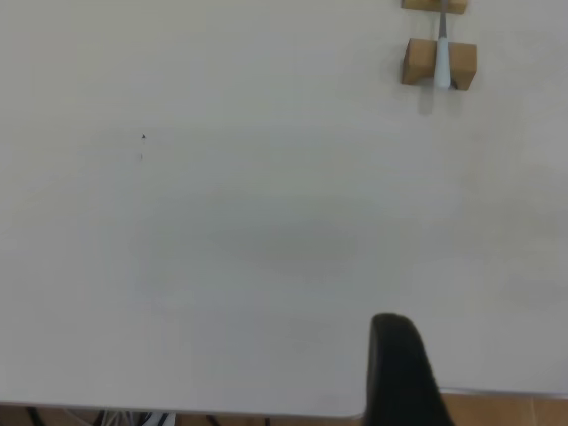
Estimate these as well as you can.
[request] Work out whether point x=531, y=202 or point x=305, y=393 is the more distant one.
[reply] Point x=531, y=202.
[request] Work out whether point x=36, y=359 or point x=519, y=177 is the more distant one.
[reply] Point x=519, y=177.
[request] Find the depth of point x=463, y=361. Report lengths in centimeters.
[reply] About 47.4 centimeters.
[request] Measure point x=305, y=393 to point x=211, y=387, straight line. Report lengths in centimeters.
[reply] About 7.1 centimeters.
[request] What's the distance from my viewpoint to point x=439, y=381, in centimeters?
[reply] About 46.8 centimeters.
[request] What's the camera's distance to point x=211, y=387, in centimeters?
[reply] About 46.5 centimeters.
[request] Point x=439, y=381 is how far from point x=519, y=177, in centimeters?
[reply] About 19.6 centimeters.
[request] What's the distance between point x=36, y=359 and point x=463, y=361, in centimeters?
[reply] About 32.5 centimeters.
